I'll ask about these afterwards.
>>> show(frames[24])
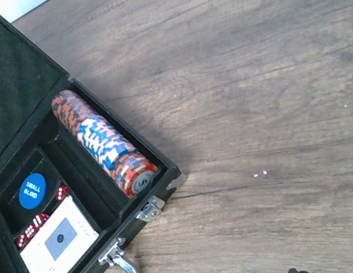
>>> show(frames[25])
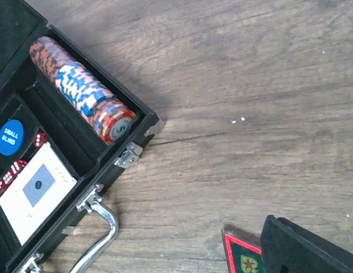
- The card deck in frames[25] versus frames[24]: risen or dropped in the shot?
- risen
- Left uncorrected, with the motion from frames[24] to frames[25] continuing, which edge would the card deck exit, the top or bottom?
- top
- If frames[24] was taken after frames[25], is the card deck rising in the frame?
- no
